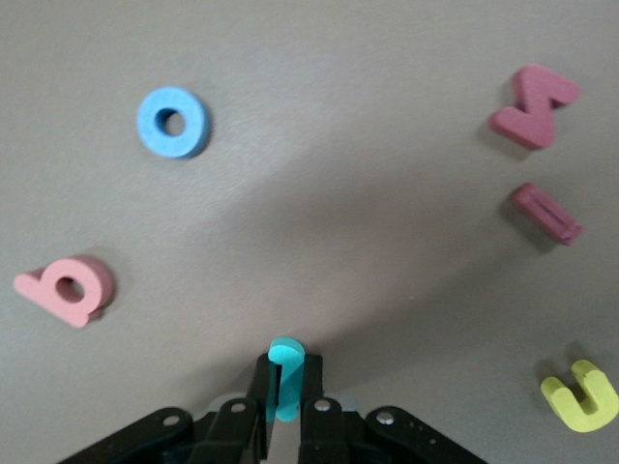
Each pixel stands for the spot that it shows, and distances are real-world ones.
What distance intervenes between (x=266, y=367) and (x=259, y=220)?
58 millimetres

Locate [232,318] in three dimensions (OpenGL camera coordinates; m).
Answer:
(-0.033, -0.034, -0.154)

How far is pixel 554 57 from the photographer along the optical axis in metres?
0.136

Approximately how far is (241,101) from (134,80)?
41 mm

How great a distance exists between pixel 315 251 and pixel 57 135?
0.111m

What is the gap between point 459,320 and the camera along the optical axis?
152 millimetres

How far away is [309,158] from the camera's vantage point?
144 mm

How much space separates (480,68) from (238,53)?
0.090 metres

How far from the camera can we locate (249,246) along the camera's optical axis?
5.88 inches

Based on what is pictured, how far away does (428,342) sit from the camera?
0.153 meters

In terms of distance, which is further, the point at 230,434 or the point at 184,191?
the point at 184,191

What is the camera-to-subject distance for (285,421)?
0.525 feet

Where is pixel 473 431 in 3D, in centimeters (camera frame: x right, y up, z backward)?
(6.8, -8.3, -15.8)

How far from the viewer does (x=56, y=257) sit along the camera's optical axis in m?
0.152

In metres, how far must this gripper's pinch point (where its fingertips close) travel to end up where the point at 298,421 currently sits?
0.018

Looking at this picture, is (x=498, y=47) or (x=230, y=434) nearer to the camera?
(x=230, y=434)

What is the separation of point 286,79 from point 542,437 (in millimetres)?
180

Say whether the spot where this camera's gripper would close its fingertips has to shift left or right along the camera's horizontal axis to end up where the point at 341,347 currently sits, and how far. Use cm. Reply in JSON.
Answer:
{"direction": "right", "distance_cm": 2.2}

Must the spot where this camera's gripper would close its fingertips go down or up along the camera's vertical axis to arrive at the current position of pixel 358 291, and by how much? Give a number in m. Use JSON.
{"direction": "up", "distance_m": 0.040}

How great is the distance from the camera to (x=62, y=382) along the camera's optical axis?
160mm

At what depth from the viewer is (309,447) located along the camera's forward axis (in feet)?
0.301

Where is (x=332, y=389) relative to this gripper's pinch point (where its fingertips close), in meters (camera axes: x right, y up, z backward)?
(0.019, -0.002, 0.007)

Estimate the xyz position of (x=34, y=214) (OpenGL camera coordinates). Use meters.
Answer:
(-0.112, 0.009, -0.150)

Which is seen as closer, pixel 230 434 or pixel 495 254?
pixel 230 434

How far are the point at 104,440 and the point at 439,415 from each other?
0.125 meters
